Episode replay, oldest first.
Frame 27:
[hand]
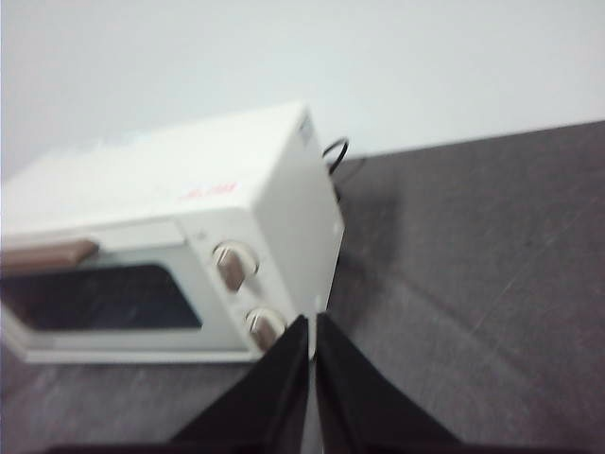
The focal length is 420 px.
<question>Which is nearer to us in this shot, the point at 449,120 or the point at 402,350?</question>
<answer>The point at 402,350</answer>
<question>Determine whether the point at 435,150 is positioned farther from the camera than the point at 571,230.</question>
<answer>Yes</answer>
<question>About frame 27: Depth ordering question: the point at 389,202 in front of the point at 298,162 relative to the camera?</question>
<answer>No</answer>
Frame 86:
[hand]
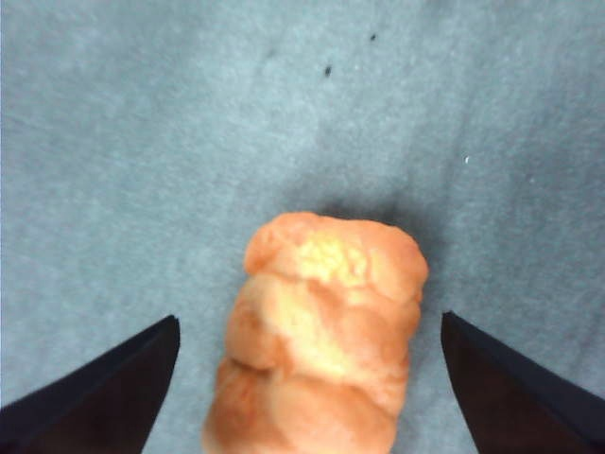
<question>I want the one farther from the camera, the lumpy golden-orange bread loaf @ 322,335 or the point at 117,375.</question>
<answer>The lumpy golden-orange bread loaf @ 322,335</answer>
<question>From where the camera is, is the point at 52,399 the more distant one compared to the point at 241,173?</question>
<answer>No</answer>
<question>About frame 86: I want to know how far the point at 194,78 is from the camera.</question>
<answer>About 178 millimetres</answer>
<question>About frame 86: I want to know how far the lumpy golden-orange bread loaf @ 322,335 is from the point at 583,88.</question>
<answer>About 138 millimetres</answer>
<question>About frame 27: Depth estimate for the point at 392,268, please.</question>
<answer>About 511 millimetres</answer>
